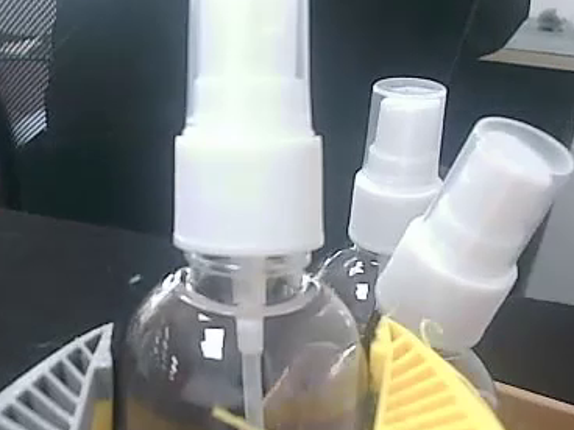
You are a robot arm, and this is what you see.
The topped bottle at pixel column 239, row 365 lies at roughly 11 cm from the camera.
The distance of the spot at column 546, row 310 from the topped bottle at pixel column 239, row 365 is about 34 cm.
The distance between the lens and the spot at column 459, row 226 is 13 cm.
